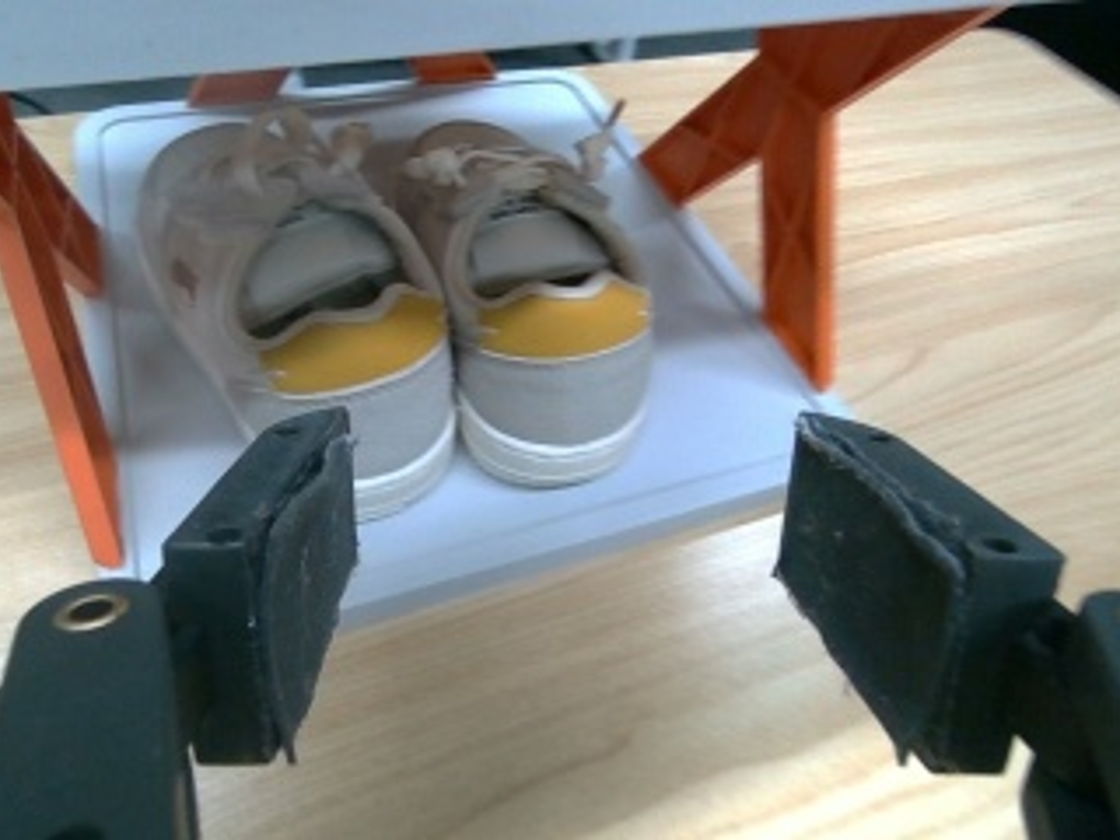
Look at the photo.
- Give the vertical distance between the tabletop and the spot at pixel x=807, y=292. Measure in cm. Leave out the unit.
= 4
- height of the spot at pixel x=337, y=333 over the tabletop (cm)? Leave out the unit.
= 7
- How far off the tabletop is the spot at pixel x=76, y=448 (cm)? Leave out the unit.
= 4
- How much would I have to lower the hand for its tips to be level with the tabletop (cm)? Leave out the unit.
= 11
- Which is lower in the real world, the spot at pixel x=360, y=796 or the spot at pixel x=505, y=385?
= spot at pixel x=360, y=796
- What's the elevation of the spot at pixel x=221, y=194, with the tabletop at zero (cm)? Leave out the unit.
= 7
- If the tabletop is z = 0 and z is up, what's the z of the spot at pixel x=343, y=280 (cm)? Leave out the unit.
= 6
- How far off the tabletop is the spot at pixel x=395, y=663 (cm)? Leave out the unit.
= 0
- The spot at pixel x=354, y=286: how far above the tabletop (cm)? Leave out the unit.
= 6
